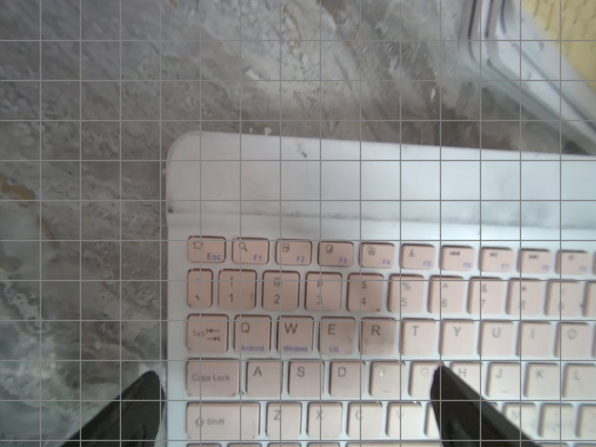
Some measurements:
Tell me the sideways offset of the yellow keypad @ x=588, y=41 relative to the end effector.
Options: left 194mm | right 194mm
right 194mm
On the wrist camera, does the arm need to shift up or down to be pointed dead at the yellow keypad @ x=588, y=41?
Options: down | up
up
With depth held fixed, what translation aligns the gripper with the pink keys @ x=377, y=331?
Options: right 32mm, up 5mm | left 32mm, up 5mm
right 32mm, up 5mm
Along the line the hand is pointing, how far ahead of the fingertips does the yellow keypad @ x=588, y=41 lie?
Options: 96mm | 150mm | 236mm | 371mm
150mm
